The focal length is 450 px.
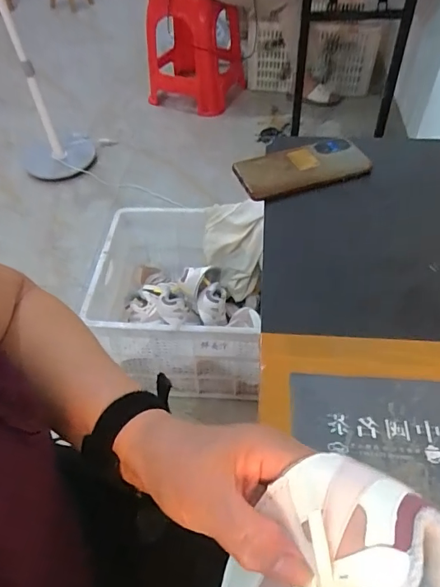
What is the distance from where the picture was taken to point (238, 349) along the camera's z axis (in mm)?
1017

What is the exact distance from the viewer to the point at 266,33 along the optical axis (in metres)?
1.862

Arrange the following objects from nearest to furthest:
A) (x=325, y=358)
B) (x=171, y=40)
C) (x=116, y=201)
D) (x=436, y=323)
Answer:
(x=325, y=358), (x=436, y=323), (x=116, y=201), (x=171, y=40)

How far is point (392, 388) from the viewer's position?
374mm

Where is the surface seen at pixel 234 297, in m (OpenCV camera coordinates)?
(0.039, 0.012, 1.236)

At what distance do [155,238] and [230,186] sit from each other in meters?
0.528

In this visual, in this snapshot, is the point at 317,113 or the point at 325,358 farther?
the point at 317,113

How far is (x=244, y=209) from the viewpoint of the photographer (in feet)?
3.708

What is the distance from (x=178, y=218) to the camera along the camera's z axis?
1234mm

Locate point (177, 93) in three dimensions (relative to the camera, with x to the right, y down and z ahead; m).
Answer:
(-0.200, -0.945, 2.126)

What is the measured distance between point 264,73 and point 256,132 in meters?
0.303

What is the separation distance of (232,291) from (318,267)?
2.202ft

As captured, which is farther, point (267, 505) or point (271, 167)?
point (271, 167)

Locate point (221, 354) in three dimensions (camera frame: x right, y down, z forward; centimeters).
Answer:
(0.3, 13.9, 103.1)

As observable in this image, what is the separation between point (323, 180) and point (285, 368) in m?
0.276

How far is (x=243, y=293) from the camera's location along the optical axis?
122.3 centimetres

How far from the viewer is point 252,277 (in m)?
1.202

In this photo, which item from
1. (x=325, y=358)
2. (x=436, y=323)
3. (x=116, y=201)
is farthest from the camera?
(x=116, y=201)

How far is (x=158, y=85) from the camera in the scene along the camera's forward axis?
2.167 meters

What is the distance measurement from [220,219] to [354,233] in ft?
2.190

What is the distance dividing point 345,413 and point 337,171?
1.056 ft

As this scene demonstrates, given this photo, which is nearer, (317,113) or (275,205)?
(275,205)

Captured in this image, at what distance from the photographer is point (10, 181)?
187.5cm
